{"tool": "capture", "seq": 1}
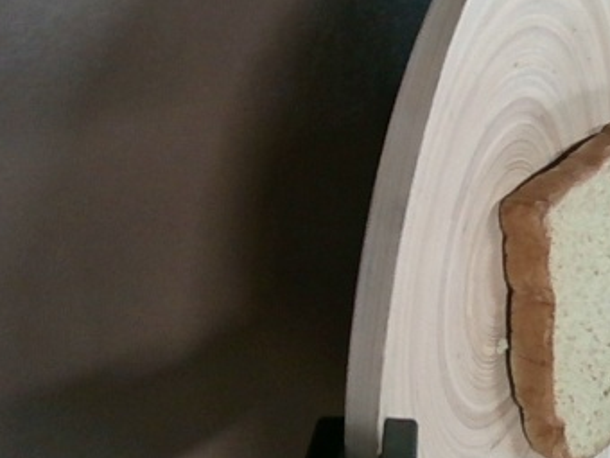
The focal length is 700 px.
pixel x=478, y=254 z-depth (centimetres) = 26
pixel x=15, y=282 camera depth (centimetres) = 15
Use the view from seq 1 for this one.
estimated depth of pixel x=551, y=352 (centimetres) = 28
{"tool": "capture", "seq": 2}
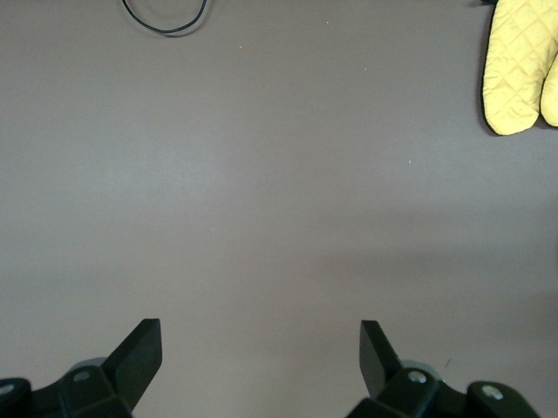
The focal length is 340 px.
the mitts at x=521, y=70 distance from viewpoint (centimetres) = 57
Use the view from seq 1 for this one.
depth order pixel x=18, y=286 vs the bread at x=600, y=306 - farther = bread at x=600, y=306
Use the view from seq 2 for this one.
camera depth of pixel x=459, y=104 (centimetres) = 59
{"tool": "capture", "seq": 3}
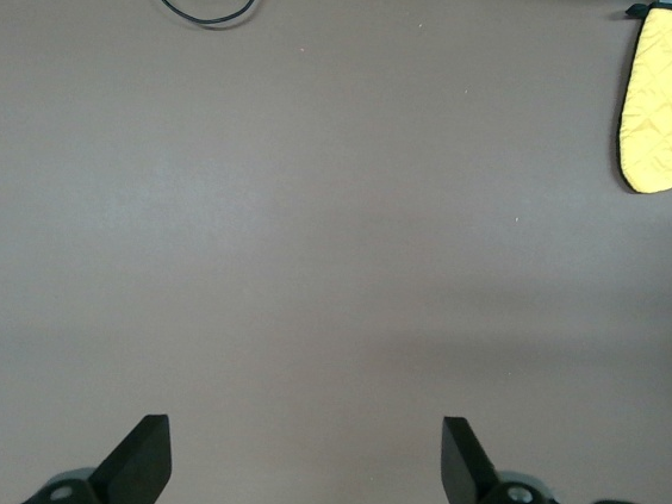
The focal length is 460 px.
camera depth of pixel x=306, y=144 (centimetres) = 61
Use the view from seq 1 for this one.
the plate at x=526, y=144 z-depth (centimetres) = 27
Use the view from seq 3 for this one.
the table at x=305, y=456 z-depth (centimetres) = 61
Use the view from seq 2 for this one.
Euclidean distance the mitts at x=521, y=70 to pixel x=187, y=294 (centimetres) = 70
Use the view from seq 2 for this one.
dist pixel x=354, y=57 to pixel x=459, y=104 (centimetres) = 20
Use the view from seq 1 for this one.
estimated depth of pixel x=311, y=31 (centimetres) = 20
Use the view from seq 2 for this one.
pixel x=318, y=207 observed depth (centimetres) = 60
